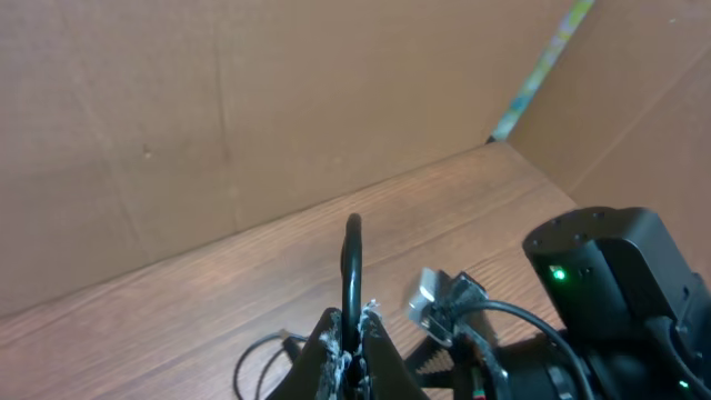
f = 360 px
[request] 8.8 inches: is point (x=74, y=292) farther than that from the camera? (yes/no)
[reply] yes
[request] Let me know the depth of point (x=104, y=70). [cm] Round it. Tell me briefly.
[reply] Seen from the camera, point (x=104, y=70) lies at a depth of 35 centimetres.
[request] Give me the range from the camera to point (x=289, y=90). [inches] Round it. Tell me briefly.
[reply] From the lens, point (x=289, y=90) is about 19 inches away.
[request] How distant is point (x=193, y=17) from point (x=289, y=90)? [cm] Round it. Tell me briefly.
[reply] The real-world distance between point (x=289, y=90) and point (x=193, y=17) is approximately 15 centimetres.
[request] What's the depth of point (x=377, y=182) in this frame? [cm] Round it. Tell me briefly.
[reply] In this image, the depth of point (x=377, y=182) is roughly 80 centimetres.
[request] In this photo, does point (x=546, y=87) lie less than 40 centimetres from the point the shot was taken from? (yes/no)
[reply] no
